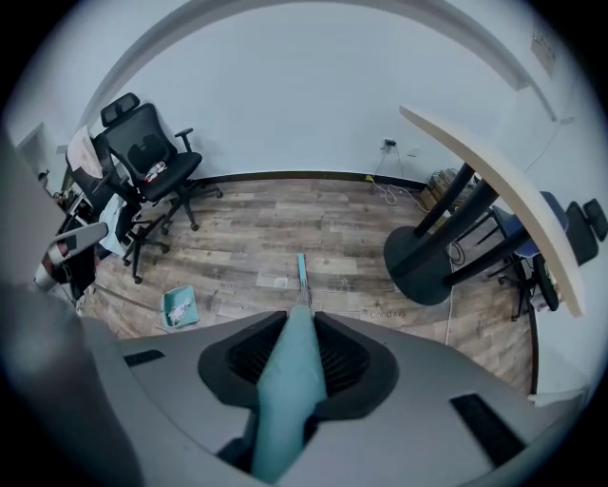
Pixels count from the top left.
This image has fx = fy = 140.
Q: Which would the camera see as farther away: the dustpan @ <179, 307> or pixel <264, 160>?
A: Pixel <264, 160> is further away.
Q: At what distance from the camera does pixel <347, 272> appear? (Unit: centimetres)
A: The depth is 80.8cm.
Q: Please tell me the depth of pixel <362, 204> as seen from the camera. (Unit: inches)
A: About 42.9in from the camera.
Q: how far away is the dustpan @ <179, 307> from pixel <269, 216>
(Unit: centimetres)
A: approx 88.8cm
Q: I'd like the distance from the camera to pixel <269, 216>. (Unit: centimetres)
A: It's roughly 105.7cm from the lens.
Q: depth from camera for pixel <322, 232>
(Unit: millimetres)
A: Somewhere near 959mm.
